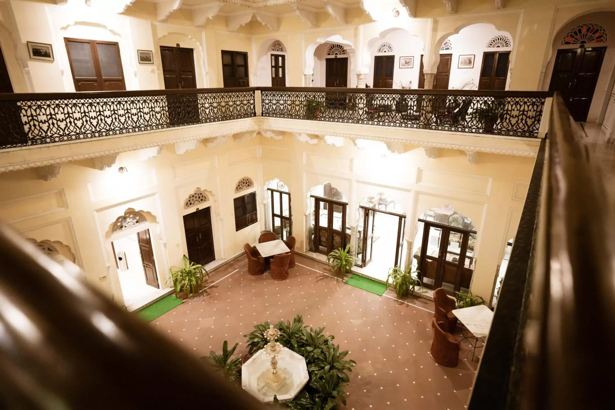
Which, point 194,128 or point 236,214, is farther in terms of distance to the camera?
point 236,214

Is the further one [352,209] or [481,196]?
[352,209]

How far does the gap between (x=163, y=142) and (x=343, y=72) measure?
31.2 ft

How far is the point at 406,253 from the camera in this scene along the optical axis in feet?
32.8

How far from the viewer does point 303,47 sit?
35.5 feet

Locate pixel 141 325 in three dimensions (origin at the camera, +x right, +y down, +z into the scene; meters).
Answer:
(-0.16, 0.11, 0.34)

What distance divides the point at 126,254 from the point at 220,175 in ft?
11.9

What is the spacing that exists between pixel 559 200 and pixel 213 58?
1137 centimetres

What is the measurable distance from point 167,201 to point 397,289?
6.42 meters

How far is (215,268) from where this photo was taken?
36.1 ft

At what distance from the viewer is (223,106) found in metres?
9.71

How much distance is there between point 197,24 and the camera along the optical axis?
9.90 metres

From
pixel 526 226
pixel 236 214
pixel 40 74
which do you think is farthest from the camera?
pixel 236 214

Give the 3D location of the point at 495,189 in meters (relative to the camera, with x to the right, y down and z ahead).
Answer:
(4.29, -0.36, 8.31)

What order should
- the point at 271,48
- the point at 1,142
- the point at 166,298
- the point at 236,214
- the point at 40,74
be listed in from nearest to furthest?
the point at 1,142
the point at 40,74
the point at 166,298
the point at 236,214
the point at 271,48

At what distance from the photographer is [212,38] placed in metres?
10.5

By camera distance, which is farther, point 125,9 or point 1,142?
point 125,9

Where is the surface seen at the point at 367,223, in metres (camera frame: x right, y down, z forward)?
(1.78, 0.56, 10.74)

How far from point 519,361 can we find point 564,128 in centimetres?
173

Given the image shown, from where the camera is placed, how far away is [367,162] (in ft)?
32.9

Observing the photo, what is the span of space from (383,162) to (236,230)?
204 inches

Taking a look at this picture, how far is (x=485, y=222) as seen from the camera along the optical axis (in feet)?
28.2

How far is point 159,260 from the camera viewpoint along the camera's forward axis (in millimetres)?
9672
